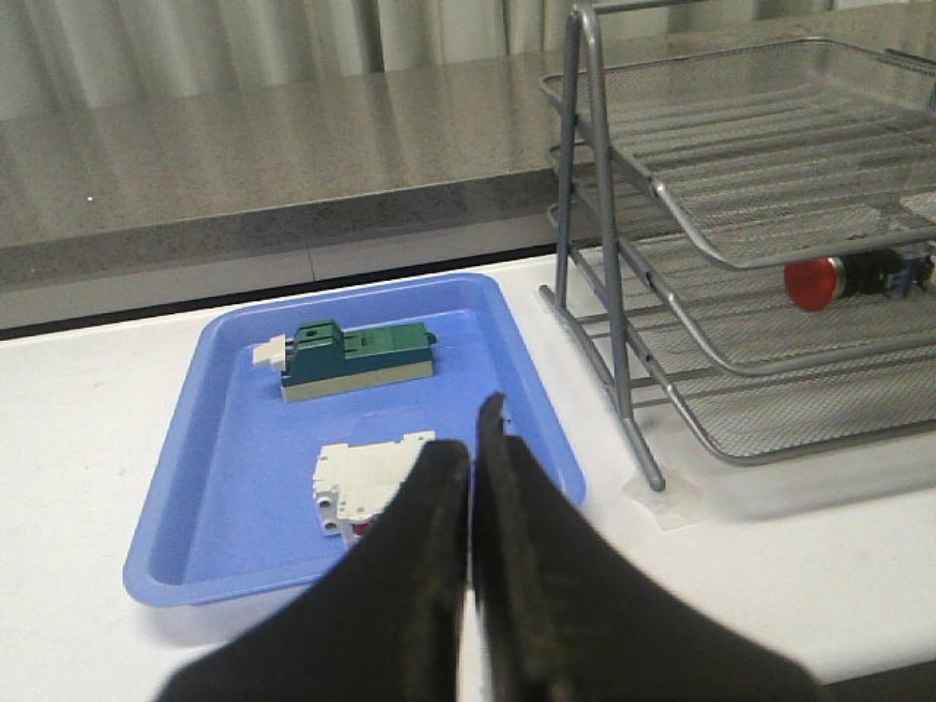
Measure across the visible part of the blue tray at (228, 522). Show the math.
Physical size ~ 26.7 cm
Edge pixels: (152, 482), (534, 369)
Size in the image = sqrt((534 - 152)**2 + (482 - 369)**2) = 398 px
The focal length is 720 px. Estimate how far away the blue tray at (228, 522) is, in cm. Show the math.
Distance from the camera = focal length * physical size / size in the image = 720 * 26.7 / 398 = 48.3 cm
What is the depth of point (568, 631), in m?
0.06
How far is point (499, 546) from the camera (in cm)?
8.6
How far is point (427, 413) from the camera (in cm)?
53.8
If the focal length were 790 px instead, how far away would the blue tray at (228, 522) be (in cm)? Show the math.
Distance from the camera = focal length * physical size / size in the image = 790 * 26.7 / 398 = 53.0 cm
